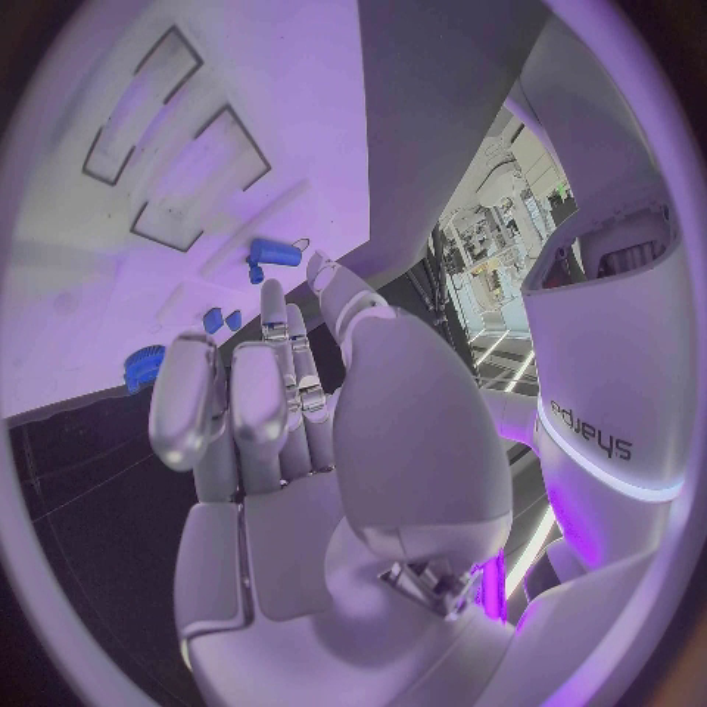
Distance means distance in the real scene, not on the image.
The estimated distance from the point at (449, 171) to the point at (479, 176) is 2.403 m.
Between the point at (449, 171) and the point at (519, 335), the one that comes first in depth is the point at (449, 171).
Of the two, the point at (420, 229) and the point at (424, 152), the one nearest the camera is the point at (424, 152).
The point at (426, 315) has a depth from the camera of 0.701 m.
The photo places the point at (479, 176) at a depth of 1.585 m.
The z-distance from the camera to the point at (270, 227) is 0.141 m.
